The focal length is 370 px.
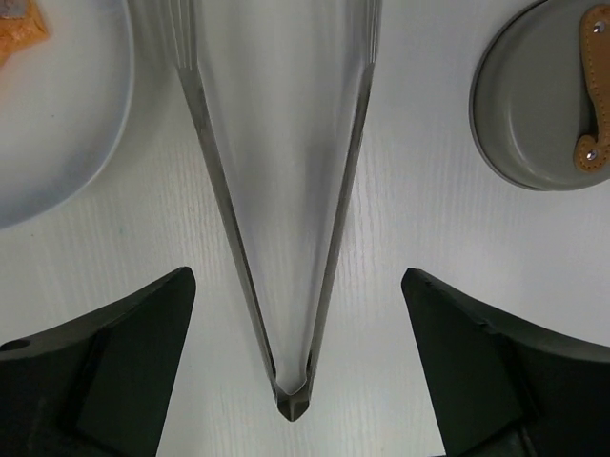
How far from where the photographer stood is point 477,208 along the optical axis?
233 millimetres

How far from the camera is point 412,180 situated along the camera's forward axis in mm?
225

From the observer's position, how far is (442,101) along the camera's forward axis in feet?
0.703

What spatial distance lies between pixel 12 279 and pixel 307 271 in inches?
7.15

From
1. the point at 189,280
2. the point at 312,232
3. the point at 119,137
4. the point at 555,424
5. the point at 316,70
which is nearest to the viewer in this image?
the point at 555,424

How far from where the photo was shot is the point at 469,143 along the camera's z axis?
0.727 feet

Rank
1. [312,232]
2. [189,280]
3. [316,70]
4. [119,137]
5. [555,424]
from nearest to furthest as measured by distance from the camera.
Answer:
[555,424] → [189,280] → [119,137] → [316,70] → [312,232]

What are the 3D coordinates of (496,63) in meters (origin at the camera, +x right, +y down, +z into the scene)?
(0.103, -0.091, 0.199)

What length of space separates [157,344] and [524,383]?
97 mm

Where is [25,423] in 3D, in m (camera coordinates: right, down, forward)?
(-0.048, 0.032, 0.062)

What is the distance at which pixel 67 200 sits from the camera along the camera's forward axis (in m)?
0.183

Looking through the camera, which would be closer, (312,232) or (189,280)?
(189,280)

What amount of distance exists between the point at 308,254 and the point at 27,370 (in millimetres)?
180

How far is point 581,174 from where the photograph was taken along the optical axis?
0.679ft

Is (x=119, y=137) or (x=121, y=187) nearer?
(x=119, y=137)

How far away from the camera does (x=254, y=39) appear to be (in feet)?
0.655

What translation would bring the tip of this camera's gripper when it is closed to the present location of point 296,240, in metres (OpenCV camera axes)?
(-0.004, -0.014, 0.082)

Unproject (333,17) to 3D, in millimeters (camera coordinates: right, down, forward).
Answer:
(14, -116, 199)

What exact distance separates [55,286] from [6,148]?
0.085 m

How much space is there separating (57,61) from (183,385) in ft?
0.682

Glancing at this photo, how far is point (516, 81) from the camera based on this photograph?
193 mm

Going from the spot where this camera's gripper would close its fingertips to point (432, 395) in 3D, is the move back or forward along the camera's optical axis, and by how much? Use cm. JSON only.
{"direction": "back", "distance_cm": 2.6}

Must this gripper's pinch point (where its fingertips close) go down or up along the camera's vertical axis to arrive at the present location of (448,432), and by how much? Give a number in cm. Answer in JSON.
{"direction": "down", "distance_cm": 4.0}

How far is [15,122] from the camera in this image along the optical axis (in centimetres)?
19.6

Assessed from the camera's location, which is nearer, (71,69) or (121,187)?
(71,69)

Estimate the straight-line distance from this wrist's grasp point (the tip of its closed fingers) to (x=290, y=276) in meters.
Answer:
0.089

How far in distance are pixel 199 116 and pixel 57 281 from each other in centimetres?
13.6
